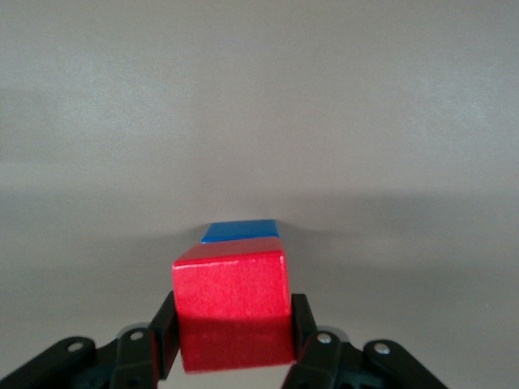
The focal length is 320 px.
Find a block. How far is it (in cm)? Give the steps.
Pixel: (231, 289)
Endpoints: (177, 310), (289, 299)
Apparent size = √((289 - 177)² + (310 - 299)²) = 113 px
Physical size ≈ 4.9 cm
Distance = focal length × physical size / apparent size = 320 × 4.9 / 113 = 13.9 cm
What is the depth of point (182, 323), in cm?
13.5
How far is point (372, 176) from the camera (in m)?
0.235
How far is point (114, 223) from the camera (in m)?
0.239
